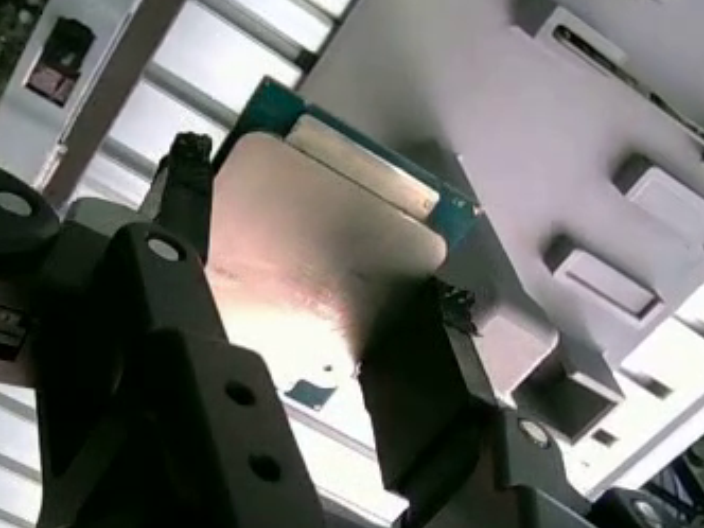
pixel (56,242) depth from viewpoint:
4.2 inches.
depth to pixel (573,166):
15.5 inches.
pixel (473,102) to pixel (437,518) depth separation:
10.1 inches.
pixel (401,452) distance from viewpoint:
5.3 inches.
pixel (92,456) depth:
3.6 inches.
